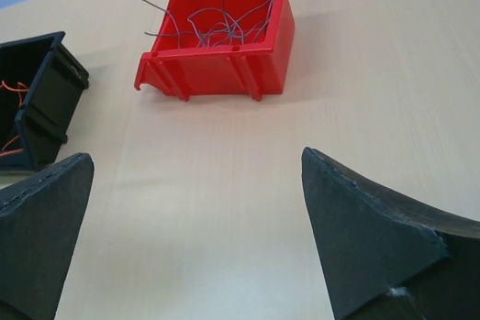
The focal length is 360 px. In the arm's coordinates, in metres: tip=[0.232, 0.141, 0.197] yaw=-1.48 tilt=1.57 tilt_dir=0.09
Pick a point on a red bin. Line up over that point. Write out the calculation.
Red bin: at (183, 65)
Spot straight below the gripper: (295, 275)
Offset right in the picture ≈ -0.069 m
Offset up in the picture ≈ 0.194 m
Picture right, in the arm's axes = (cos(yaw), sin(yaw)) = (cos(-1.48), sin(-1.48)) = (0.091, -0.996)
Picture up, in the arm's axes = (-sin(yaw), cos(yaw)) = (0.996, 0.091)
Move = offset right · picture right + offset up · picture up = -0.069 · (0.091, -0.996) + 0.194 · (0.996, 0.091) = (0.187, 0.086) m
Goal = tip + move = (0.232, 0.141) + (0.187, 0.086) = (0.419, 0.227) m
Distance to move = √(0.187² + 0.086²) = 0.206 m
Lined up already (within 0.02 m)? 0.206 ≥ 0.02, so no
